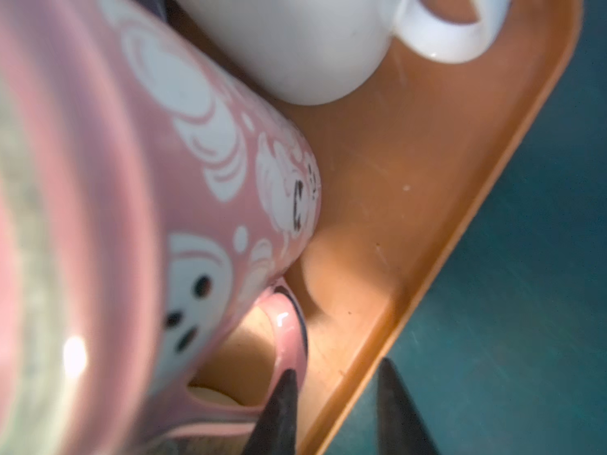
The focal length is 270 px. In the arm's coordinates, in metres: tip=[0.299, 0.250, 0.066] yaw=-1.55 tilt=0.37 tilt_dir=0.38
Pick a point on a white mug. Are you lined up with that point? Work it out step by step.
White mug: at (308, 48)
Going straight down, the gripper lands at: (339, 318)
Gap right in the picture ≈ -0.007 m
Gap up in the picture ≈ 0.104 m
Picture right, in the arm's axes = (cos(yaw), sin(yaw)) = (cos(-1.55), sin(-1.55)) = (0.021, -1.000)
Picture up, in the arm's axes = (-sin(yaw), cos(yaw)) = (1.000, 0.021)
Move = gap right · picture right + gap up · picture up = -0.007 · (0.021, -1.000) + 0.104 · (1.000, 0.021) = (0.104, 0.009) m
New position = tip + move = (0.299, 0.250) + (0.104, 0.009) = (0.403, 0.259) m
Length of the move = √(0.104² + 0.009²) = 0.104 m
Lined up (within 0.02 m)? 0.104 ≥ 0.02, so no
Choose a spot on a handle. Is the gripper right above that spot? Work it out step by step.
Handle: at (444, 41)
Going straight down, the gripper lands at: (339, 318)
Gap right in the picture ≈ 0.042 m
Gap up in the picture ≈ 0.119 m
Picture right, in the arm's axes = (cos(yaw), sin(yaw)) = (cos(-1.55), sin(-1.55)) = (0.021, -1.000)
Picture up, in the arm's axes = (-sin(yaw), cos(yaw)) = (1.000, 0.021)
Move = gap right · picture right + gap up · picture up = 0.042 · (0.021, -1.000) + 0.119 · (1.000, 0.021) = (0.120, -0.040) m
New position = tip + move = (0.299, 0.250) + (0.120, -0.040) = (0.419, 0.210) m
Length of the move = √(0.120² + (-0.040)²) = 0.126 m
Lined up (within 0.02 m)? 0.126 ≥ 0.02, so no
